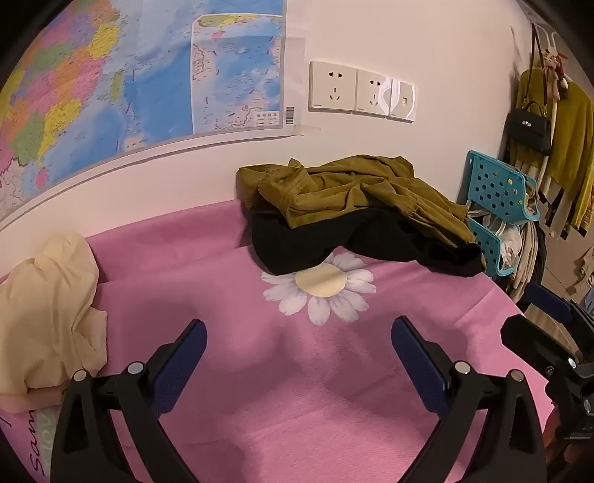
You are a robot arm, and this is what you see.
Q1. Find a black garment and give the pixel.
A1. (353, 242)

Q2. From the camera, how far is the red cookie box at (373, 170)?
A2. I can't find the red cookie box in this picture.

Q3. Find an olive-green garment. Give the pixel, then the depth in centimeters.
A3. (356, 193), 29.1cm

